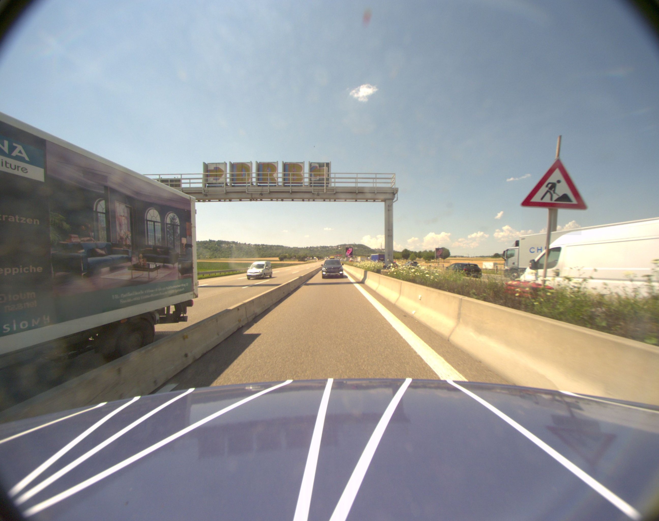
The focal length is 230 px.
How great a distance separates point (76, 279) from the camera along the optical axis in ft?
9.08

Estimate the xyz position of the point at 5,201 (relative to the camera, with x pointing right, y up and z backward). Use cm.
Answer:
(-305, 58, -217)

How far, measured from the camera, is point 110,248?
10.5ft

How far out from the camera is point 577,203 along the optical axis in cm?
459

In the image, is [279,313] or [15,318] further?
[279,313]

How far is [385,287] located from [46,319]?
9169mm

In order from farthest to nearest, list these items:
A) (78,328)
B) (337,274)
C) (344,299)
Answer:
1. (337,274)
2. (344,299)
3. (78,328)

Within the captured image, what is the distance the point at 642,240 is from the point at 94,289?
10.6 metres

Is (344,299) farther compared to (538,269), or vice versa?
(538,269)

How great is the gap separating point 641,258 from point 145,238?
1033cm

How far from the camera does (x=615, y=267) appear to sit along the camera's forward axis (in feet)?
19.0

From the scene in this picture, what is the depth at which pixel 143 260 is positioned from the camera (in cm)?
373

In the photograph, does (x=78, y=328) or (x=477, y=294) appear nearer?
(x=78, y=328)

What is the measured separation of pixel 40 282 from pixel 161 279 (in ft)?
5.70

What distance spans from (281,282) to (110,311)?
52.9ft

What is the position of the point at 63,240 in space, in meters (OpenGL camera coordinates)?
(-3.04, 0.26, -2.63)

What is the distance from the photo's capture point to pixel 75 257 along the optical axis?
275 centimetres

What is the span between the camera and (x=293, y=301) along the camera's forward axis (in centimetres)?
976

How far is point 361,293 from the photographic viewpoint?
11.7 meters

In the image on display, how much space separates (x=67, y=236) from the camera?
268cm

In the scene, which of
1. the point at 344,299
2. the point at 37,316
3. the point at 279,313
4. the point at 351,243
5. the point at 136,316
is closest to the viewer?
the point at 37,316

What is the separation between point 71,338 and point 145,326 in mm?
1484

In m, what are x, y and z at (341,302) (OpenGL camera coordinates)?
(0.40, -1.56, -9.12)
